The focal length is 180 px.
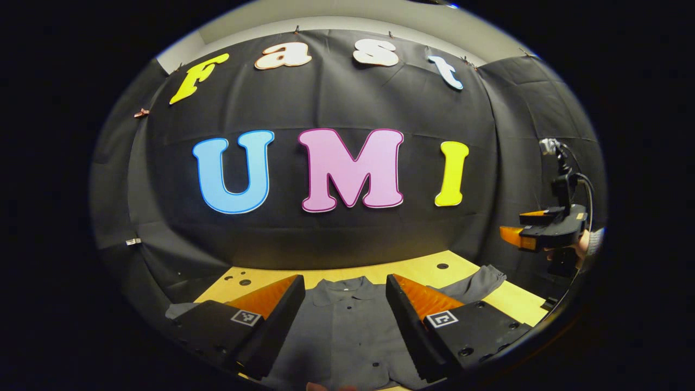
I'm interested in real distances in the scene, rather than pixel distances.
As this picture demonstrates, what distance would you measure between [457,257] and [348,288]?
0.53m

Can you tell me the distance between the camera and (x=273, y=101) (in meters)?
0.48

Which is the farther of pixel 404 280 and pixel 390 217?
pixel 390 217

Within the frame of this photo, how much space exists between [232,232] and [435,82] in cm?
112.5

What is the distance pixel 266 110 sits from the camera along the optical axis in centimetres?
48.4

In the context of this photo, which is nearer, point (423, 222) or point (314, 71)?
point (314, 71)

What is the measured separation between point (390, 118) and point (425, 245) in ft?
1.98

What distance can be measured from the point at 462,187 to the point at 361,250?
0.54 metres

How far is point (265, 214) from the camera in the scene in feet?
1.87

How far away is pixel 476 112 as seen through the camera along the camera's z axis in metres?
0.57

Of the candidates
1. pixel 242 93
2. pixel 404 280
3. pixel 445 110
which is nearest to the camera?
pixel 404 280

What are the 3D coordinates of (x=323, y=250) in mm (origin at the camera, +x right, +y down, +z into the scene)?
(-88, 226, 647)

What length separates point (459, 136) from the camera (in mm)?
588

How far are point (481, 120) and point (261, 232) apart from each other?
3.772ft

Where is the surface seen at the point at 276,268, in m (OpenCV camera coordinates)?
(-0.305, 0.341, 0.658)

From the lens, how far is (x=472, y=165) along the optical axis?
0.62m

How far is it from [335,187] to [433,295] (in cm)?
51.2

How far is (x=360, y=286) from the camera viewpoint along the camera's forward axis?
1.834ft

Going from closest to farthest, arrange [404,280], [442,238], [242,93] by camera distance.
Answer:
[404,280]
[242,93]
[442,238]

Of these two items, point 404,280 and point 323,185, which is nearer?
point 404,280

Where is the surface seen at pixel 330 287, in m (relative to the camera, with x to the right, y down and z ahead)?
(-0.055, 0.358, 0.549)

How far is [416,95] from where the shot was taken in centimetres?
53.8

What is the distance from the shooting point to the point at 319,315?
15.94 inches
